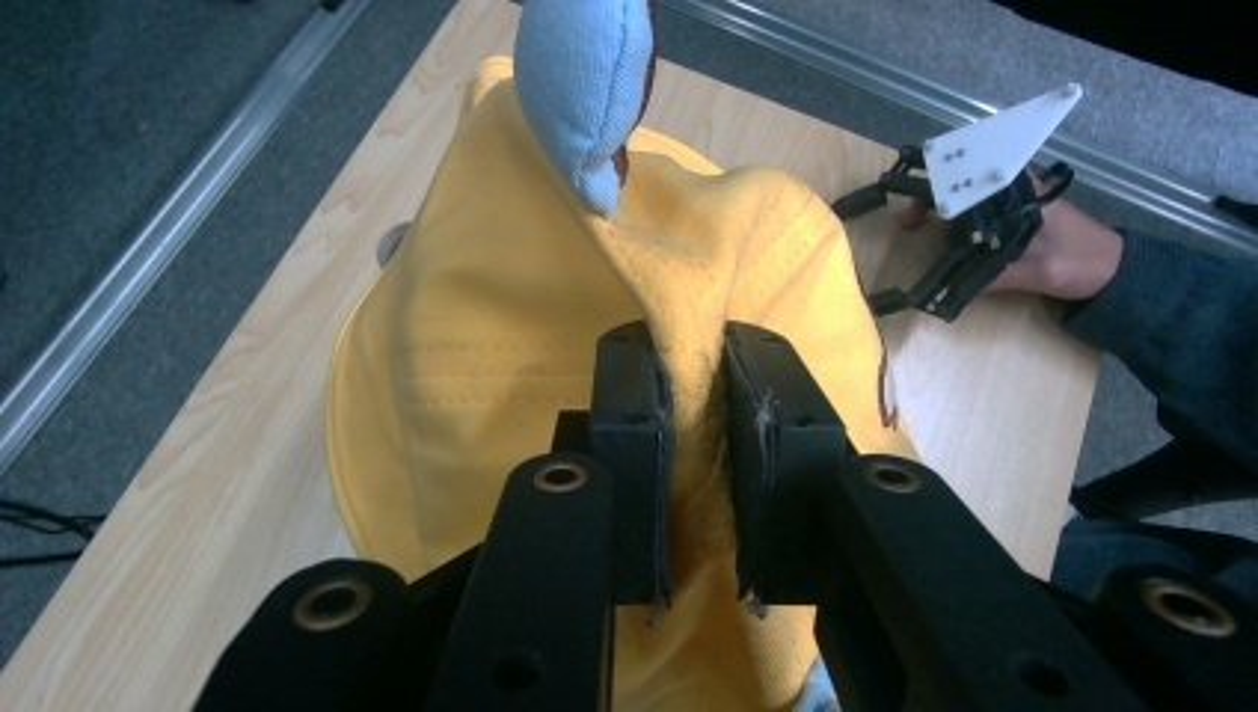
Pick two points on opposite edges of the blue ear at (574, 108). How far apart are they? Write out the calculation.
Physical size ≈ 1.8 cm
Edge pixels: (523, 108), (639, 108)
Size in the image = 639 - 523 = 116 px
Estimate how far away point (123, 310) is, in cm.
109.0
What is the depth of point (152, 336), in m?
1.084
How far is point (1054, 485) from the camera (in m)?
0.449
